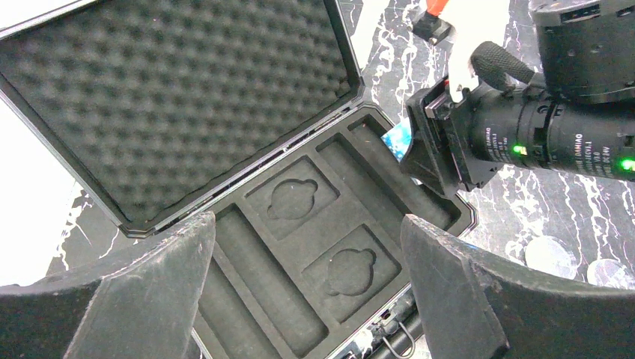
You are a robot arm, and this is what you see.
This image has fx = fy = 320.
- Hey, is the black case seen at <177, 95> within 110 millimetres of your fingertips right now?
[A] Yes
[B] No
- [B]
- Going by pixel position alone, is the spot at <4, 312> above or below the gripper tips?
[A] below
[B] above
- [A]
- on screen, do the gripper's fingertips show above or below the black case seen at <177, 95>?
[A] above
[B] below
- [B]
